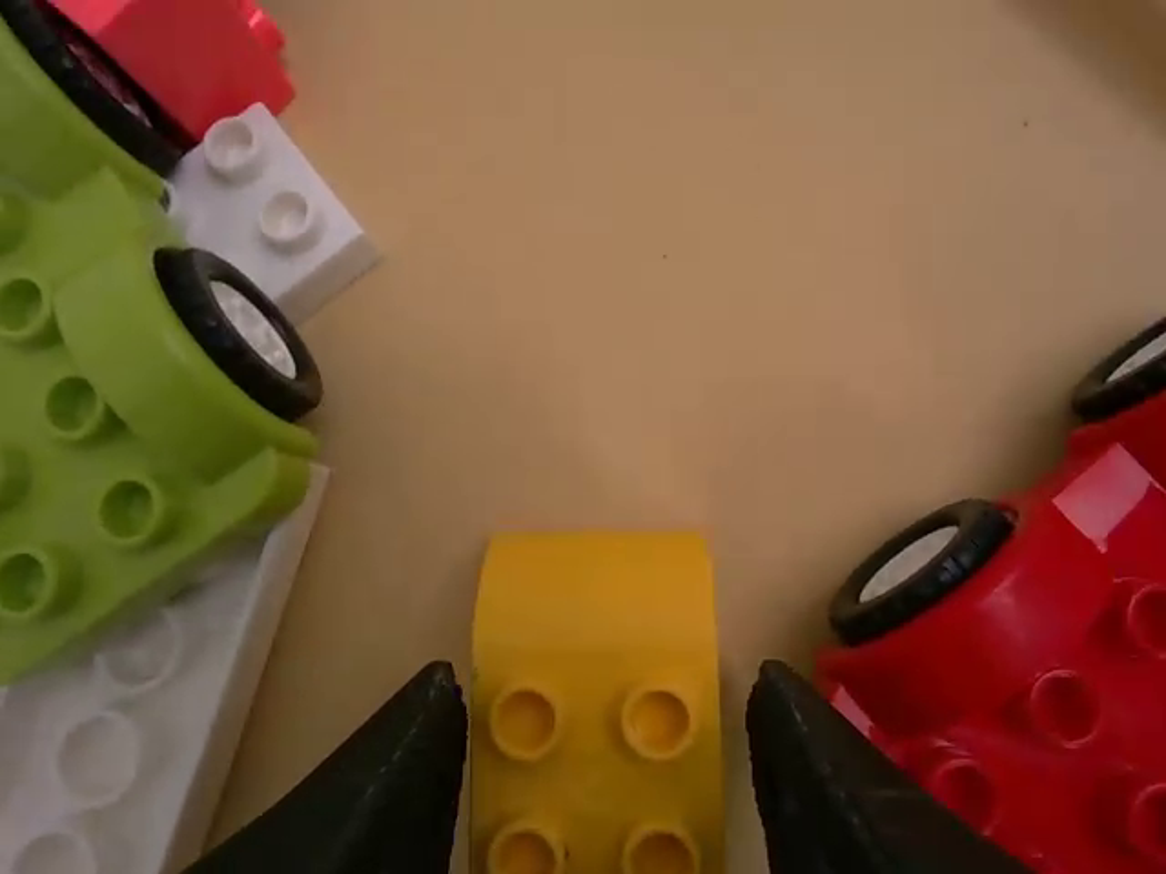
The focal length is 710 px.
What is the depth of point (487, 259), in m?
0.12
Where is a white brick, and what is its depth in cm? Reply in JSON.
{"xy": [274, 210], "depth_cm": 11.3}
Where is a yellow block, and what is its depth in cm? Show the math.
Location: (594, 619)
Edges: (470, 701), (720, 701)
Span in pixels = 720 − 470 = 250 px
Actual span ≈ 3.0 cm
Distance from the camera = focal length × actual span / span in pixels = 710 × 3.0 / 250 = 8.5 cm
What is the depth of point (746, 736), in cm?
10.8
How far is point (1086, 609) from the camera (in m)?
0.08
